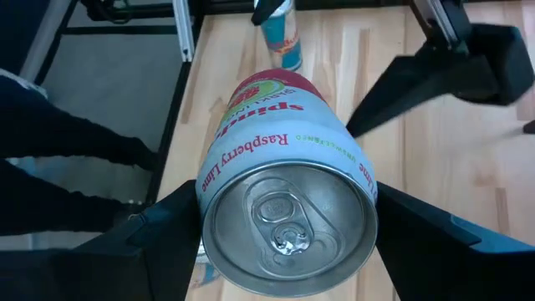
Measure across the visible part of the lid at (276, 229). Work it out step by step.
Real size ~ 5.8 cm
Opposite edges: (203, 229), (376, 229)
Size in the image = 376 - 203 = 173 px
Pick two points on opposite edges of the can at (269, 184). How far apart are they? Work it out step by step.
Real size ~ 5.9 cm
Opposite edges: (197, 195), (372, 170)
Size in the image = sqrt((372 - 197)**2 + (195 - 170)**2) = 177 px
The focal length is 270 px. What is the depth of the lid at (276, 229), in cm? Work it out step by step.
Depth = focal length * real size / size in the image = 270 * 5.8 / 173 = 9.1 cm
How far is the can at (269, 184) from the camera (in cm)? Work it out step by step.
Depth = focal length * real size / size in the image = 270 * 5.9 / 177 = 9.0 cm
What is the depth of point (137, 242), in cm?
6.1
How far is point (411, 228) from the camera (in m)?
0.077
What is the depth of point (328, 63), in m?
0.459
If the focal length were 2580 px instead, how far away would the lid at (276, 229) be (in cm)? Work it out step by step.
Depth = focal length * real size / size in the image = 2580 * 5.8 / 173 = 86.5 cm
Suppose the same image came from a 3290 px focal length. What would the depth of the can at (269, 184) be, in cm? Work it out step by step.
Depth = focal length * real size / size in the image = 3290 * 5.9 / 177 = 109.7 cm
